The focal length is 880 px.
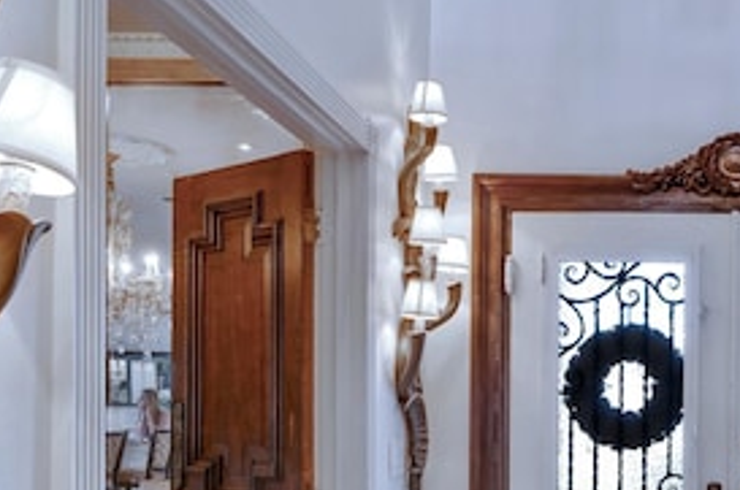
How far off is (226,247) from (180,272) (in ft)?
0.69

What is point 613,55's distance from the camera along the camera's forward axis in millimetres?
3524

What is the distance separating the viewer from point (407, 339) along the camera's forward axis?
299 cm

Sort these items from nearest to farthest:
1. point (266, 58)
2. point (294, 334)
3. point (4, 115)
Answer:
1. point (4, 115)
2. point (266, 58)
3. point (294, 334)

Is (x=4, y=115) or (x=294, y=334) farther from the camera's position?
(x=294, y=334)

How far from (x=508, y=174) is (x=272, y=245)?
1143 millimetres

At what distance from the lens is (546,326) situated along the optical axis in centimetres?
338

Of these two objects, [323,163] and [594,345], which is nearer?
[323,163]

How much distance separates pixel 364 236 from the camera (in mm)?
2695

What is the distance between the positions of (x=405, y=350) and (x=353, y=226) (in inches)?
20.4

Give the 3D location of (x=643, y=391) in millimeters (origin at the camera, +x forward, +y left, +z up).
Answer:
(3273, -1061, -563)

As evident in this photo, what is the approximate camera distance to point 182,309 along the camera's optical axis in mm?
2982

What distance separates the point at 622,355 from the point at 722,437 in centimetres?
50

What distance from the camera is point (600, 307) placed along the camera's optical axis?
3356mm

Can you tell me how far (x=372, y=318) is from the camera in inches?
107

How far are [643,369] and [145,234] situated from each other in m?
2.26

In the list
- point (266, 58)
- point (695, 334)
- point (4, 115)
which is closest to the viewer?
point (4, 115)

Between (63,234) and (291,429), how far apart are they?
140cm

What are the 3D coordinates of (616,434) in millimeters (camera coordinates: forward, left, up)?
(3271, -956, -733)

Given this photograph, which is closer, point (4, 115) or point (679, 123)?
point (4, 115)

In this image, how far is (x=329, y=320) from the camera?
2.66 m

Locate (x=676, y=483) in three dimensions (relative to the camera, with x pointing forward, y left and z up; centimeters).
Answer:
(320, -118, -92)

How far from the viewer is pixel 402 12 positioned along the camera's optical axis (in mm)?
3265
